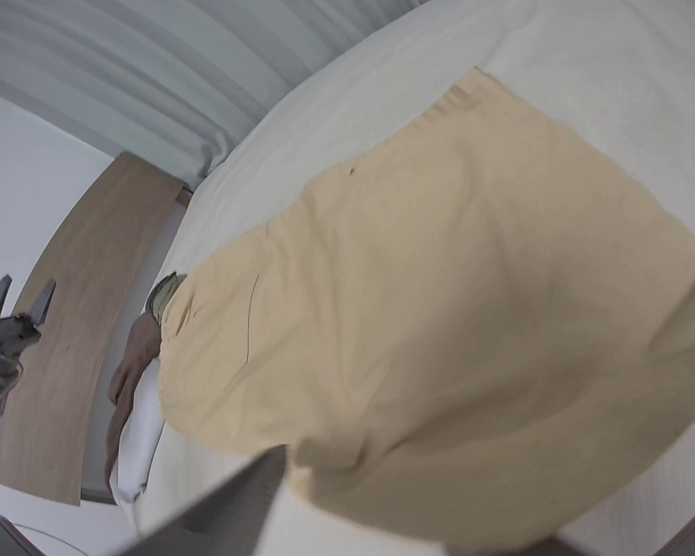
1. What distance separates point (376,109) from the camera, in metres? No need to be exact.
Close to 0.31 m.
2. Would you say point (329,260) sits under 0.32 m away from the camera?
yes
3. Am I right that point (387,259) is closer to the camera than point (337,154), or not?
yes
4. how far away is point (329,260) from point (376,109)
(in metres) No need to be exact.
Just about 0.26 m.
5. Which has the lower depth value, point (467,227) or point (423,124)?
That's point (467,227).
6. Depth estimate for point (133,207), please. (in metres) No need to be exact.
Estimated at 0.98 m.
